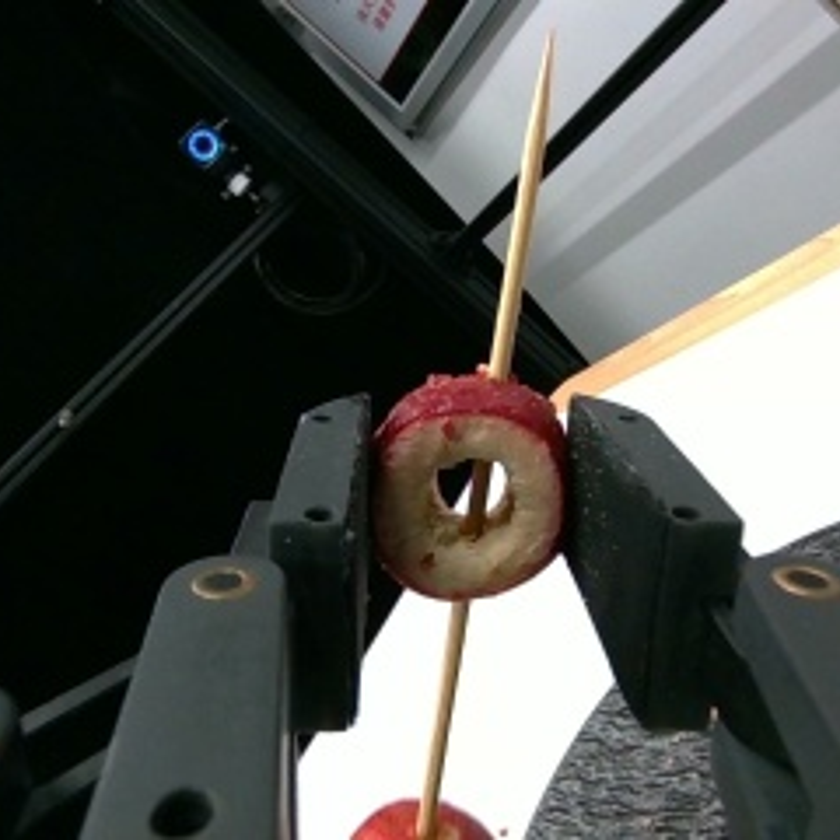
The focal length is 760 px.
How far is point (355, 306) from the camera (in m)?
1.589
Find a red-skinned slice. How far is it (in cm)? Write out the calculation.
Pixel: (467, 418)
Edge pixels: (470, 376), (470, 596)
Apparent size = 596 - 376 = 220 px
True size ~ 3.0 cm
Distance from the camera = focal length * true size / apparent size = 760 * 3.0 / 220 = 10.4 cm
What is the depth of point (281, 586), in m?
0.070
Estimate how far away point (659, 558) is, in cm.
7.5
